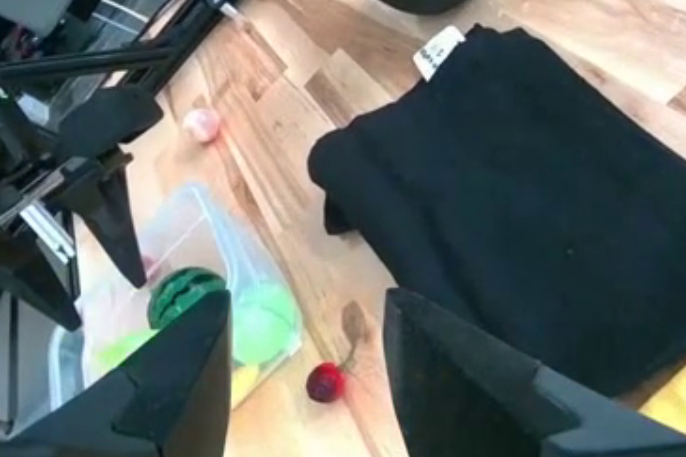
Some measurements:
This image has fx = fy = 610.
Prompt: Going 26 cm along the direction the fingers point: short of the black cloth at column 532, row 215 still? Answer yes or no.
Response: no

Prompt: distance left right from fingers to the black cloth?
Response: The left/right gap between the gripper fingers and the black cloth measures 12.6 cm to the right.

